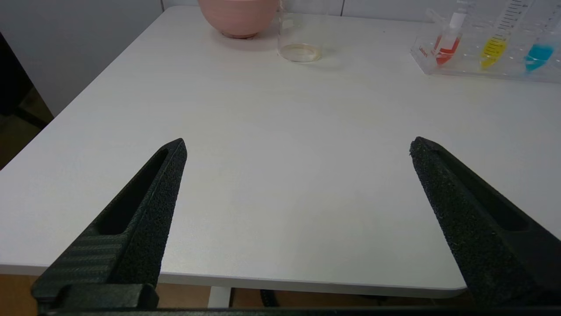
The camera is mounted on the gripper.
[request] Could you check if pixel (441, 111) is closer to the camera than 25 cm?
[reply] no
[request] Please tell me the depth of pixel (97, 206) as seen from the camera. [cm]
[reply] around 24.3 cm
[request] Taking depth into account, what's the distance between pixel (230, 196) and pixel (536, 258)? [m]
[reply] around 0.219 m
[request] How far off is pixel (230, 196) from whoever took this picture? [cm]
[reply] around 25.8 cm
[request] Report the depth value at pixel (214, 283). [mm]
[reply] around 207 mm
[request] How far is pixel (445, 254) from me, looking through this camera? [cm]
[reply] around 22.5 cm
